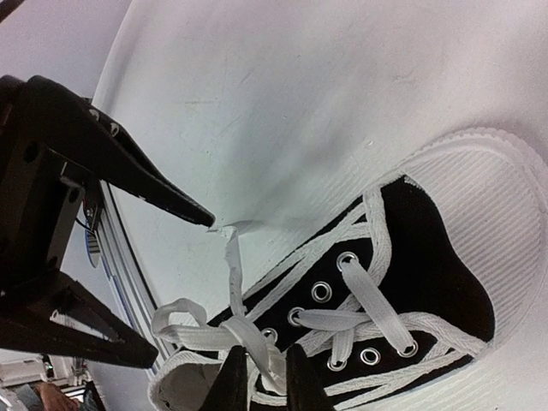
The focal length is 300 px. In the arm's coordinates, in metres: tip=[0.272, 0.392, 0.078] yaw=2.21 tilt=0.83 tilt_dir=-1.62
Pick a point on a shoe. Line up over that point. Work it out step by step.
Shoe: at (425, 273)
Spot straight below the gripper: (306, 335)
Error right in the image ≈ 0.041 m
Error up in the image ≈ 0.025 m
Image right, in the arm's axes = (cos(yaw), sin(yaw)) = (cos(2.21), sin(2.21)) = (-0.597, 0.803)
Image up, in the arm's axes = (-sin(yaw), cos(yaw)) = (-0.803, -0.597)
Move = error right * image right + error up * image up = 0.041 * (-0.597, 0.803) + 0.025 * (-0.803, -0.597) = (-0.045, 0.018) m
New position = tip + move = (0.272, 0.392) + (-0.045, 0.018) = (0.227, 0.410) m
Distance to move = sqrt((-0.045)^2 + 0.018^2) = 0.048 m
Lined up to begin with (within 0.02 m)? 0.048 >= 0.02, so no
